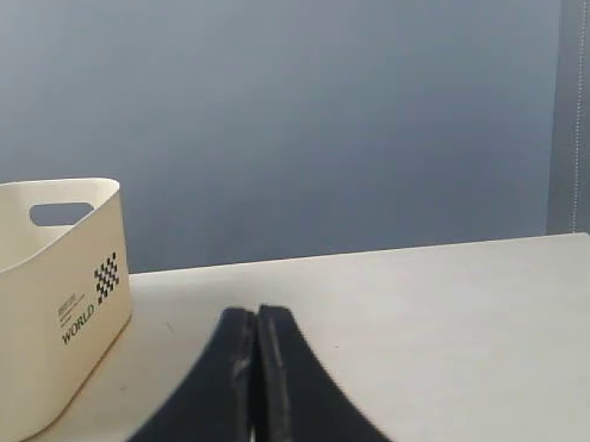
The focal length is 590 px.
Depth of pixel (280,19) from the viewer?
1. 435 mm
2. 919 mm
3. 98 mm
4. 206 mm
2.

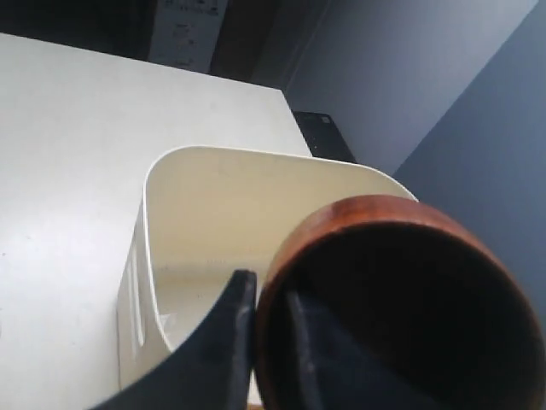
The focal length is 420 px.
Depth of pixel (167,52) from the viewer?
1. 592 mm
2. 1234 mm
2.

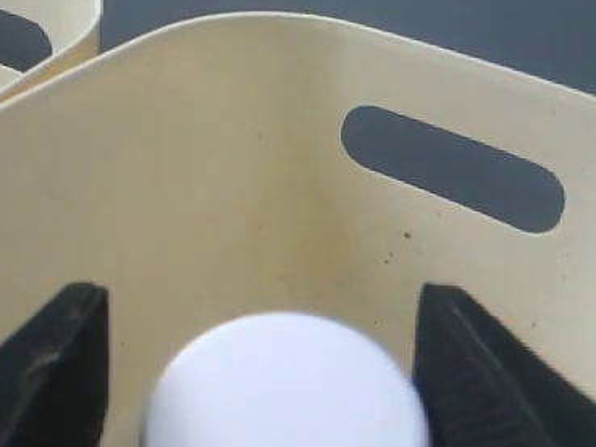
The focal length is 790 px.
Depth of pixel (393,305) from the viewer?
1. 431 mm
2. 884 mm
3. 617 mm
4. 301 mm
4.

